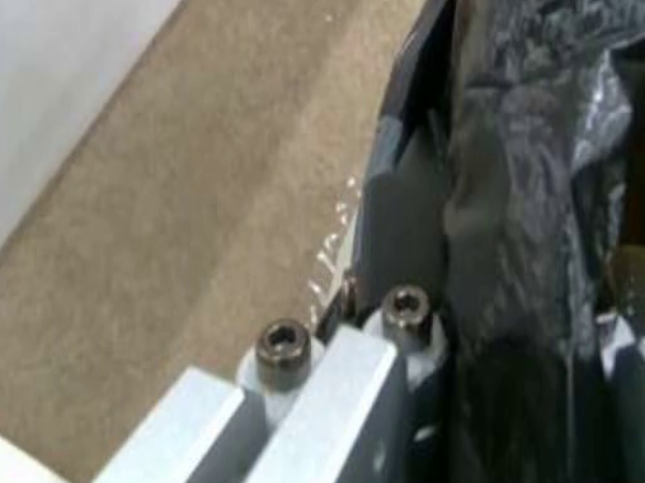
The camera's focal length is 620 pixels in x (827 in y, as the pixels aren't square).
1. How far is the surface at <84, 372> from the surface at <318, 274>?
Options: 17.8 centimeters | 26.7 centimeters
17.8 centimeters
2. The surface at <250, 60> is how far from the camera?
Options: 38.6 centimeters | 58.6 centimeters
58.6 centimeters
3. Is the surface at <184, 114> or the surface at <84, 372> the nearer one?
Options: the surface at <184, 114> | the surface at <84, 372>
the surface at <84, 372>
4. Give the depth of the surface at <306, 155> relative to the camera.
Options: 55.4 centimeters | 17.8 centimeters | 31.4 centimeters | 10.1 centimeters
55.4 centimeters
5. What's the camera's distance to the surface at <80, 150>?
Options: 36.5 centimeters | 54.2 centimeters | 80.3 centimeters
54.2 centimeters
